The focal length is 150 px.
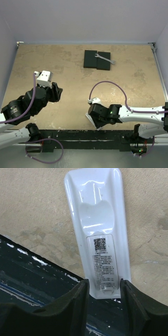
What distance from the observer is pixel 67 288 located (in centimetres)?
19.4

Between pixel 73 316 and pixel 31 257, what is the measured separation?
125 mm

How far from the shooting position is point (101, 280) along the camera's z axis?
6.16 inches

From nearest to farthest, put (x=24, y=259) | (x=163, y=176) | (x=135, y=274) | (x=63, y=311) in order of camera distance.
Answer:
(x=63, y=311) < (x=163, y=176) < (x=135, y=274) < (x=24, y=259)

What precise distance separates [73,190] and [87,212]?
2.1cm

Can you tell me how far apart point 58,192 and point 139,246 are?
3.80 inches

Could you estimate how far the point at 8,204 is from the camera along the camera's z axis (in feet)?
0.551

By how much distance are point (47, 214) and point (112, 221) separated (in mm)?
70

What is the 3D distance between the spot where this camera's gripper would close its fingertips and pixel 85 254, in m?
0.032

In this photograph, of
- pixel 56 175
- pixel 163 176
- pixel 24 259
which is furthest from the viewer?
pixel 24 259

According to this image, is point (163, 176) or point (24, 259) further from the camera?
point (24, 259)

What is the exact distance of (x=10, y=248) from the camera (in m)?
0.188

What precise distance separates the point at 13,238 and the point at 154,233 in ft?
0.505

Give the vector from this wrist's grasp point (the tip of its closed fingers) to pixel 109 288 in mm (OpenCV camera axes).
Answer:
(6, 11, 13)

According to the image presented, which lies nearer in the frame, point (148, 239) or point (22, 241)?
point (148, 239)

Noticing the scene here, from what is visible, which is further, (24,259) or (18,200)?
(24,259)

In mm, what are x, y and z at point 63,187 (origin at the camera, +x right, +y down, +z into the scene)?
(-18, -61, 147)

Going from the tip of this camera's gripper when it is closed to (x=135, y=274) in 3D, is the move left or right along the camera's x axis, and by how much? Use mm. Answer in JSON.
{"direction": "right", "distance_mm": 38}

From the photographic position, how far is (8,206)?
169mm

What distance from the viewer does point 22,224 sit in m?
0.174

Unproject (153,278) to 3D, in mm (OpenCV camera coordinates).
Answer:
(80, 31, 163)

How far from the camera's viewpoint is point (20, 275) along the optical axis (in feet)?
0.657

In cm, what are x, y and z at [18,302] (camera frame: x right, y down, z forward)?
(-8.6, 6.7, 21.5)

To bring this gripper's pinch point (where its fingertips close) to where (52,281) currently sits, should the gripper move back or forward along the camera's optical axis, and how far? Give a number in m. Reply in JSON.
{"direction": "forward", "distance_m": 0.048}

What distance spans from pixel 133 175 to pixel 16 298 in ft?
0.666

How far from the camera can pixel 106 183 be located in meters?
0.122

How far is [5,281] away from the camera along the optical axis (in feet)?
0.683
